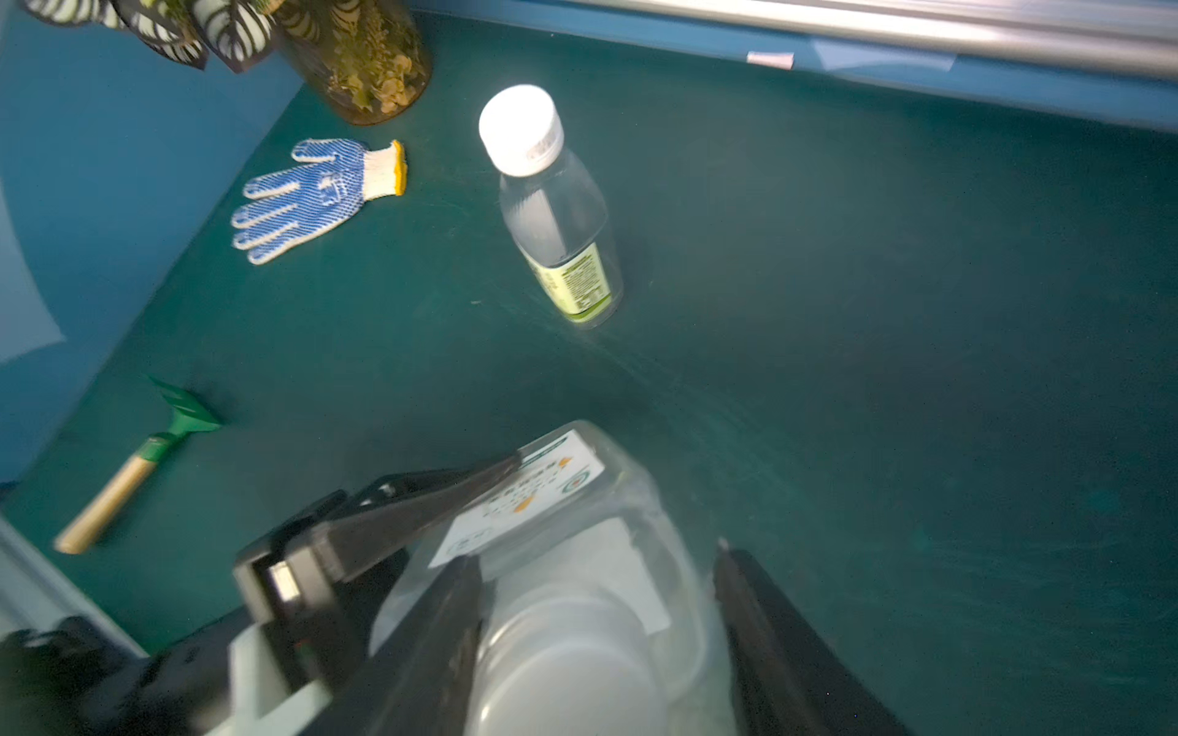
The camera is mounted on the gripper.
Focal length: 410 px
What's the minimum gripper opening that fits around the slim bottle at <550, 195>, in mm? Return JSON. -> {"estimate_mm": 59}
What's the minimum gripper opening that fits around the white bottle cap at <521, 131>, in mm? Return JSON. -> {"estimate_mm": 39}
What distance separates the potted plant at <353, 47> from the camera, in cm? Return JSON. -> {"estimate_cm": 46.0}
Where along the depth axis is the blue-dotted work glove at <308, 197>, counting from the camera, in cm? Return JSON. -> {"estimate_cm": 49.2}
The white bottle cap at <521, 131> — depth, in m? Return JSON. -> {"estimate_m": 0.203}
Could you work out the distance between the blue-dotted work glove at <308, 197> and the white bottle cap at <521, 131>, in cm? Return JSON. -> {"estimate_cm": 42.4}
